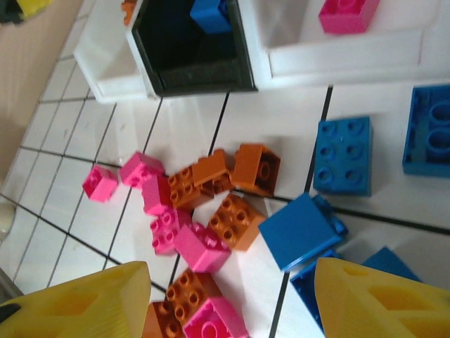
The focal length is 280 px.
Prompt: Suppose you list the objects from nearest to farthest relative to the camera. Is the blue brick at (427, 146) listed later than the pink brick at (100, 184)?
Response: no

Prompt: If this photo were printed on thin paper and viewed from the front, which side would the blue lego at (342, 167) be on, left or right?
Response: right

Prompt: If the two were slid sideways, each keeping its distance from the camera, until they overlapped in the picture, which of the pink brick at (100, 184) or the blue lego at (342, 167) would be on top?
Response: the blue lego

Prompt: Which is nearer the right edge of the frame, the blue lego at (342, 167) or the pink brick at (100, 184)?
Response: the blue lego

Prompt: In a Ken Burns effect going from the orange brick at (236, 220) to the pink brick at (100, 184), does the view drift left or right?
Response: left

